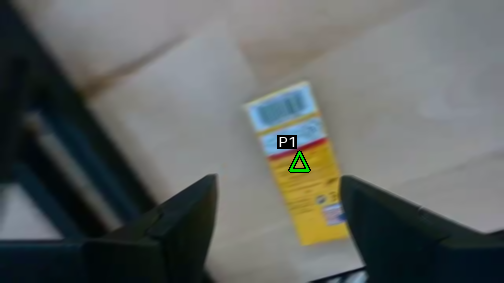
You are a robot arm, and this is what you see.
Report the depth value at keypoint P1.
139 mm.
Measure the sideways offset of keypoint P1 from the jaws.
15 mm right.
